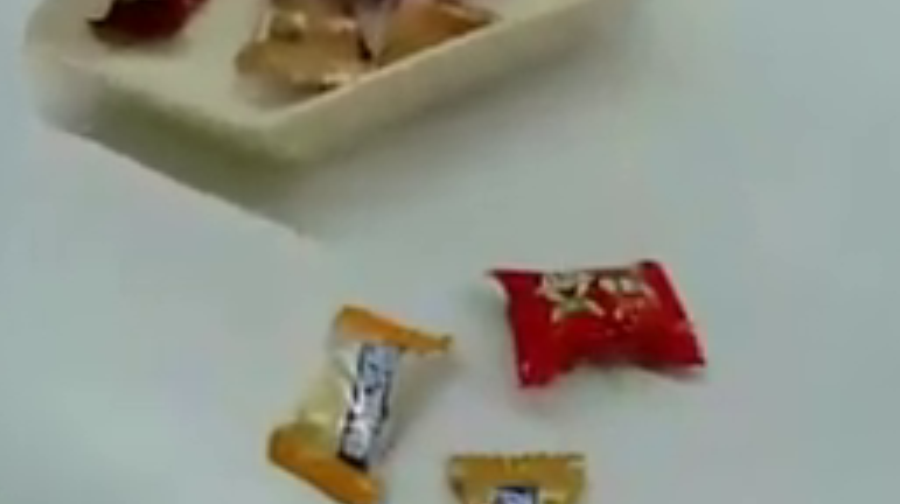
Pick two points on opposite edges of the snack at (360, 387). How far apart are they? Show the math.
Actual size ≈ 4.0 cm
Edges: (316, 487), (391, 321)
Size in the image = √((391 - 316)² + (487 - 321)²) = 182 px
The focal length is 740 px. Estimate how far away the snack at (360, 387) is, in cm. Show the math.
Distance from the camera = focal length · actual size / size in the image = 740 · 4.0 / 182 = 16.3 cm
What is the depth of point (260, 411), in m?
0.161
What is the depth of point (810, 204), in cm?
18.8
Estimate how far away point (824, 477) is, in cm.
14.9
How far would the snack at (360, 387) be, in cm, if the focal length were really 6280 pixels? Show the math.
Distance from the camera = focal length · actual size / size in the image = 6280 · 4.0 / 182 = 138.0 cm
